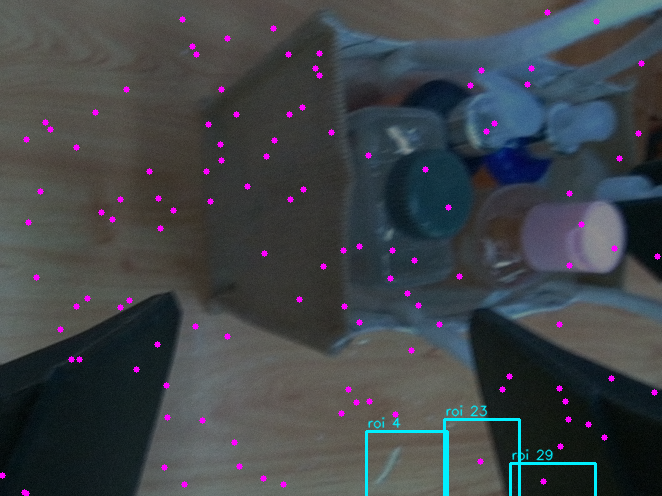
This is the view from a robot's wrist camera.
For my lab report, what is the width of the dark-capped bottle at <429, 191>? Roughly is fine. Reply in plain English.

Side to side, the width of the dark-capped bottle at <429, 191> is about 5 cm.

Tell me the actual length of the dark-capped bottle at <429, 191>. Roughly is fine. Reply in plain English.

The estimate for the length of the dark-capped bottle at <429, 191> is 7 cm.

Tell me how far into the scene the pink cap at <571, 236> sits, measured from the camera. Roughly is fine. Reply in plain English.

The range from the camera to the pink cap at <571, 236> is 21 cm.

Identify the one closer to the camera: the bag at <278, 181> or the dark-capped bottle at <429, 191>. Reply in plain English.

From the camera's viewpoint, the closer of the bag at <278, 181> and the dark-capped bottle at <429, 191> is the dark-capped bottle.

